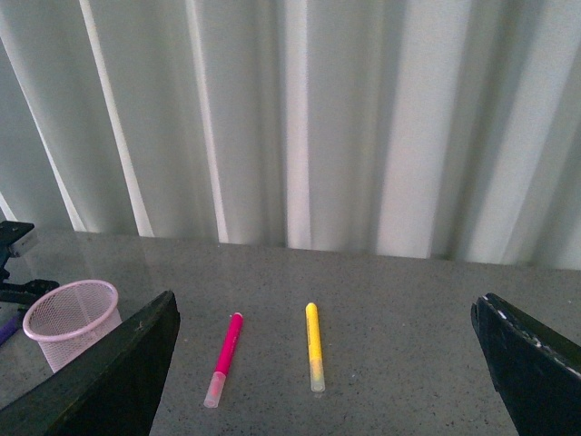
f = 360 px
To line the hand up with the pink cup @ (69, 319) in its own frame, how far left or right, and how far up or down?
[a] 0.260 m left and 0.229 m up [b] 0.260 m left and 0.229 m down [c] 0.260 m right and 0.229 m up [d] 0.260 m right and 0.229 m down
b
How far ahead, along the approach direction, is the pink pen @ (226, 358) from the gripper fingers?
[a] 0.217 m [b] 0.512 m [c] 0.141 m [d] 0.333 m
a
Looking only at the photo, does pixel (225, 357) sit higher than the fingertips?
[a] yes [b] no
b
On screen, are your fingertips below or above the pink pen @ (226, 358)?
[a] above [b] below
a
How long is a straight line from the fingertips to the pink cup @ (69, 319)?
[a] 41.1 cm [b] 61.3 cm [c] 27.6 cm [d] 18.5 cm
a
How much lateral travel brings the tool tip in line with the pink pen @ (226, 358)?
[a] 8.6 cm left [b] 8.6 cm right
a
